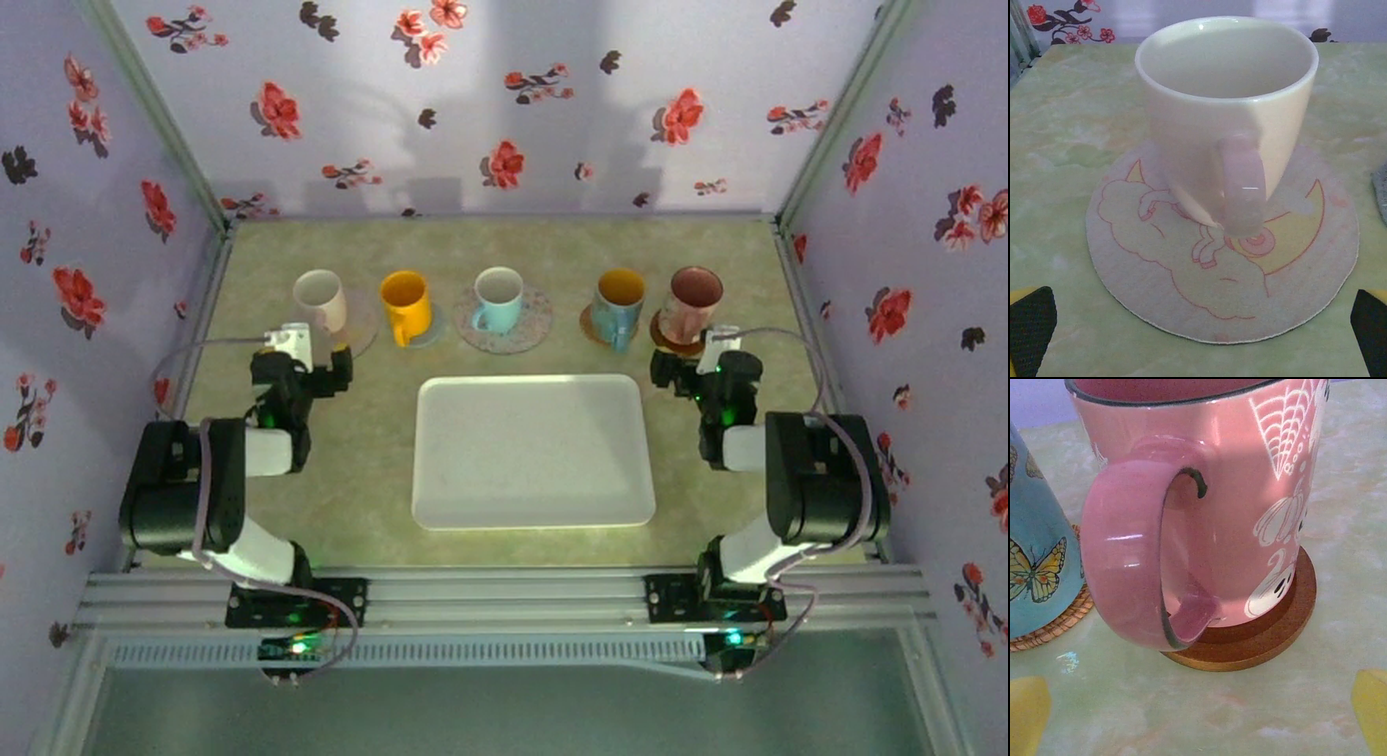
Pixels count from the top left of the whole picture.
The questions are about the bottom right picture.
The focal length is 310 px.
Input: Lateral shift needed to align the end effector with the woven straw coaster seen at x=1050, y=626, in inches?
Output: Just about 3.5 inches left.
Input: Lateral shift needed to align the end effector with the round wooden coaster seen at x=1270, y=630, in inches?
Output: Just about 1.5 inches right.
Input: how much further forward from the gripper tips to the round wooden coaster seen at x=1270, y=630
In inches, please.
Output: 2.3 inches.
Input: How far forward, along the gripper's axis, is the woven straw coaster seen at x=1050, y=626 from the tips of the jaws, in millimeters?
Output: 82 millimeters in the pointing direction.
